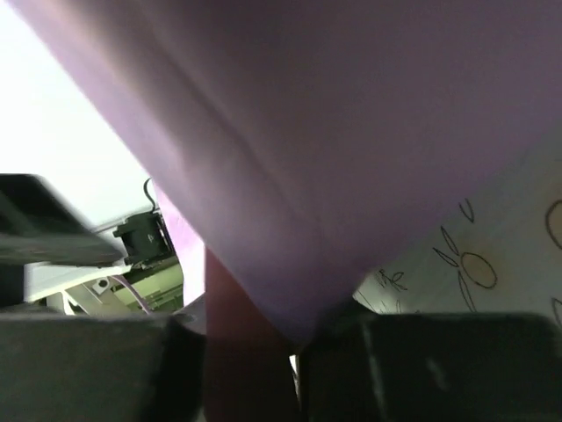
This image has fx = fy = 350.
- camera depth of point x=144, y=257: 545 mm
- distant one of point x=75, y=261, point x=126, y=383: Point x=75, y=261
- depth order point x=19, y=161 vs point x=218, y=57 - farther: Point x=19, y=161
